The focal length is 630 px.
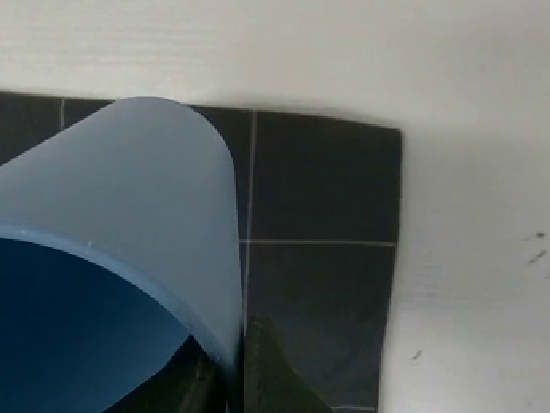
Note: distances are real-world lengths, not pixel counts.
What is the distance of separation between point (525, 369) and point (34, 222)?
0.987 feet

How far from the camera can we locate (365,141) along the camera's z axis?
1.044 ft

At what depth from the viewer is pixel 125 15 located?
1.038 ft

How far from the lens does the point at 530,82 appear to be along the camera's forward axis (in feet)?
1.037

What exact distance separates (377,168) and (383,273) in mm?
54

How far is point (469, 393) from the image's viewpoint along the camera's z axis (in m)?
0.336

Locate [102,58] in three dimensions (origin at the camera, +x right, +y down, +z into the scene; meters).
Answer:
(-0.087, -0.074, 0.319)

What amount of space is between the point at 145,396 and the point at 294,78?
246 millimetres

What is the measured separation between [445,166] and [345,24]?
0.285 feet

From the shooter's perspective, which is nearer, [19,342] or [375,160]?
[19,342]

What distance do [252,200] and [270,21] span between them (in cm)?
8.9

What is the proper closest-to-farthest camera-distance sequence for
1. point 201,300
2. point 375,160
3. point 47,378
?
point 201,300
point 47,378
point 375,160

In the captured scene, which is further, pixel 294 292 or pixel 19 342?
pixel 294 292

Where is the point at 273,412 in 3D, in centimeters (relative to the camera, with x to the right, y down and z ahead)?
(0.0, 2.9, 8.6)

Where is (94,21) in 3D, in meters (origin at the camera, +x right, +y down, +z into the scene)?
(-0.090, -0.092, 0.317)

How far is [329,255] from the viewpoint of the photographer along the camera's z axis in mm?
325

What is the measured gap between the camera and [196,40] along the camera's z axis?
0.317m

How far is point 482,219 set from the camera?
325 mm

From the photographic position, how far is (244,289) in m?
0.328

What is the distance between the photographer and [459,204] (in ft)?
1.064

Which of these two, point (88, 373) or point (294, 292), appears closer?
point (88, 373)

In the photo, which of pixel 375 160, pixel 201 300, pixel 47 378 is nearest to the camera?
pixel 201 300

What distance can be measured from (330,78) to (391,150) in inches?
1.85
